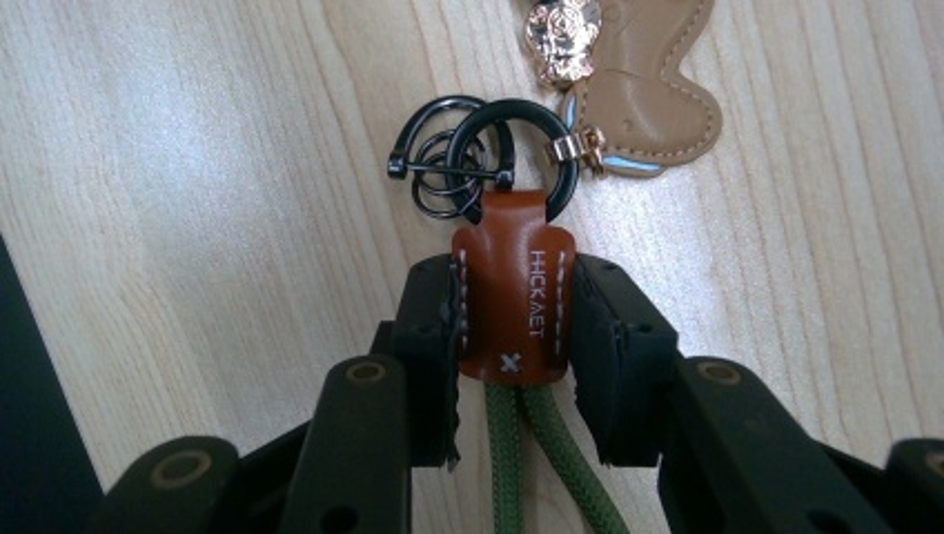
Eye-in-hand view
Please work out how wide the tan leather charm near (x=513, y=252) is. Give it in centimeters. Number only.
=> 1.9
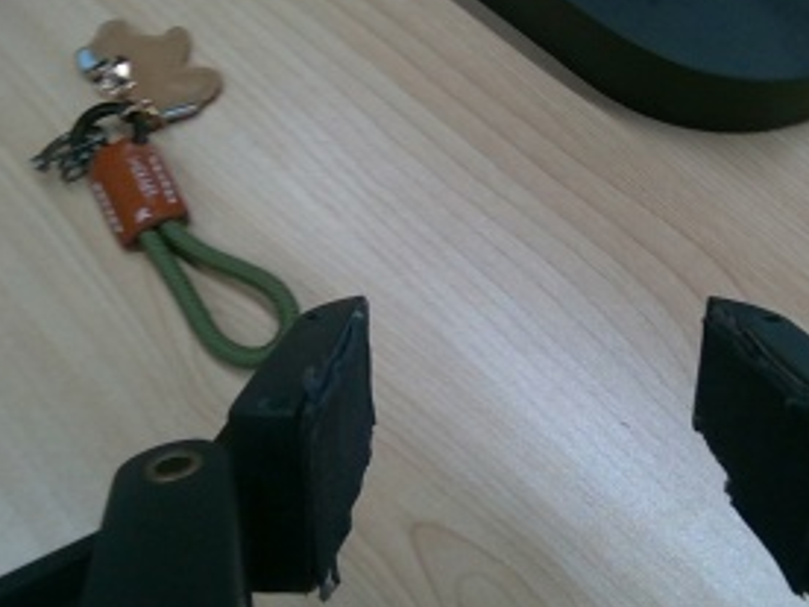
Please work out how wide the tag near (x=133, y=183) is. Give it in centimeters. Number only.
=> 2.5
